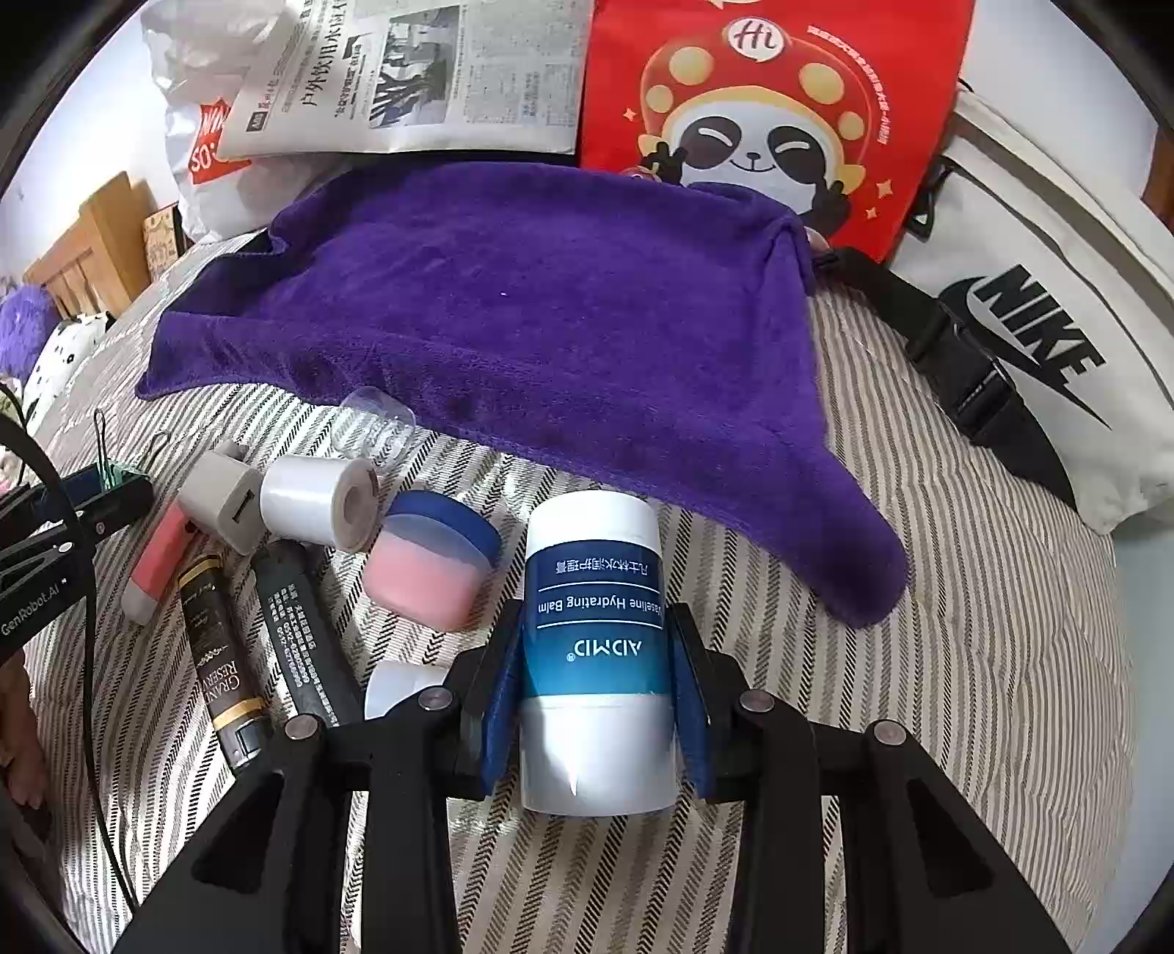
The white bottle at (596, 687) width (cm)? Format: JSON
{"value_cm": 3.1}

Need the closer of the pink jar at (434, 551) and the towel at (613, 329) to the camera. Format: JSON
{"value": "pink jar"}

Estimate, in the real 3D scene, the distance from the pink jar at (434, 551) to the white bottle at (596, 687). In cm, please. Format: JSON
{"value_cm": 6.0}

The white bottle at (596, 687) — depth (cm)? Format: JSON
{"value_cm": 8.5}

